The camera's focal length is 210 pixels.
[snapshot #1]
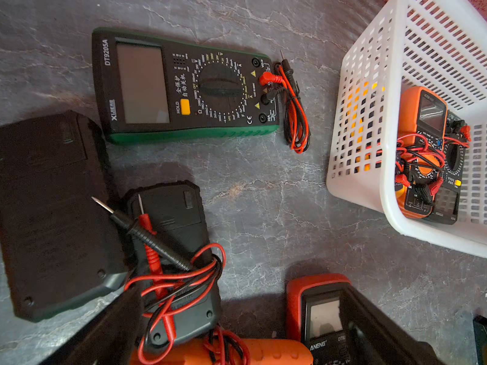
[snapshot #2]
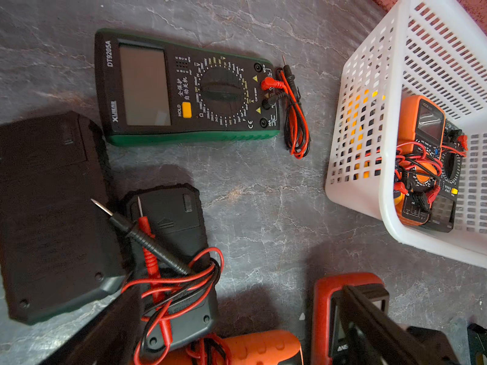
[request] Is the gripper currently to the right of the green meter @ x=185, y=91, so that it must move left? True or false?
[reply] true
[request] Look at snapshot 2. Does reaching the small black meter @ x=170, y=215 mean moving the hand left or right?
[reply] left
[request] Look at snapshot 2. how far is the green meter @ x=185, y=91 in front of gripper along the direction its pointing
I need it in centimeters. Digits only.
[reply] 13.5
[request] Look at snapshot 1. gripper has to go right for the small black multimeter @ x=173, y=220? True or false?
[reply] false
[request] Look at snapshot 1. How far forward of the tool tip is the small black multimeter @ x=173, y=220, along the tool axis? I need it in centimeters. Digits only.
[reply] 7.3
